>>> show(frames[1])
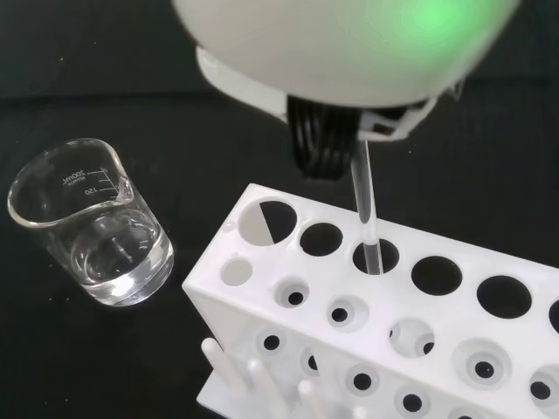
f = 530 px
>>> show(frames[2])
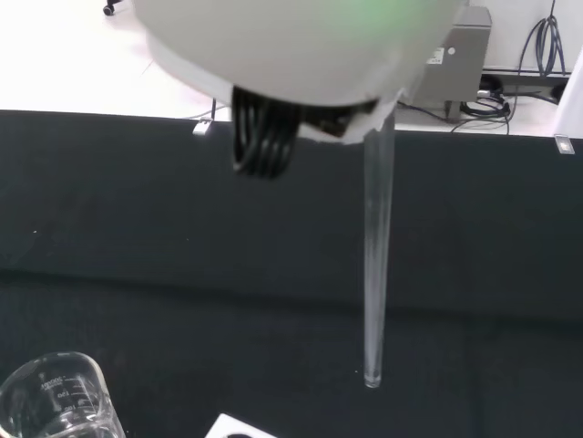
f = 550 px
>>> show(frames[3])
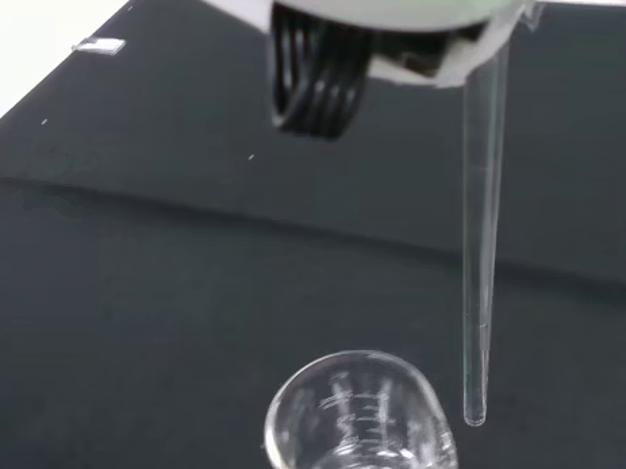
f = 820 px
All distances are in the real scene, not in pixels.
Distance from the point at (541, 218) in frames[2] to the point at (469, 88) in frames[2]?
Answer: Roughly 170.6 cm
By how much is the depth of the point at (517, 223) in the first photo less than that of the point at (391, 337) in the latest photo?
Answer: 12.7 cm
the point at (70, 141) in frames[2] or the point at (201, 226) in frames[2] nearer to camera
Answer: The point at (201, 226) in frames[2]
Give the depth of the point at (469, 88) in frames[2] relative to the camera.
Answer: Roughly 220.9 cm
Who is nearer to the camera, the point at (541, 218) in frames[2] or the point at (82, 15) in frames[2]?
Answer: The point at (541, 218) in frames[2]
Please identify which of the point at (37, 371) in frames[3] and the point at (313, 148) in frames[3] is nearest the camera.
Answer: The point at (37, 371) in frames[3]
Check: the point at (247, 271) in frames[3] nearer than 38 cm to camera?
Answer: No
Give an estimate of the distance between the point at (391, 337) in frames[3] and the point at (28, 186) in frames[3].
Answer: Roughly 30.4 cm
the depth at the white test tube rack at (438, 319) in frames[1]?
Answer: Roughly 22.3 cm
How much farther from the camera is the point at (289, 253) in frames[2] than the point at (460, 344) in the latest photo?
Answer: 12.5 cm
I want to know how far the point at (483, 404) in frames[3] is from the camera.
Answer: Roughly 43.5 cm
